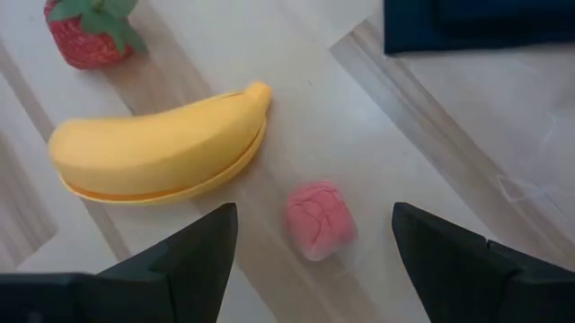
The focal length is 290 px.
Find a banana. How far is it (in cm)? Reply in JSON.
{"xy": [153, 158], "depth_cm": 10.1}
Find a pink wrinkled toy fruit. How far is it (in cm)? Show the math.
Location: (320, 223)
Edge pixels: (301, 186), (333, 251)
Span in the image = sqrt((333 - 301)^2 + (251 - 186)^2) = 72 px
Real span ≈ 3.0 cm
Depth = focal length * real span / span in the image = 290 * 3.0 / 72 = 12.1 cm
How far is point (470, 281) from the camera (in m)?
0.07
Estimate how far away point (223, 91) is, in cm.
13.7
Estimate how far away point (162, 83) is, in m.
0.14
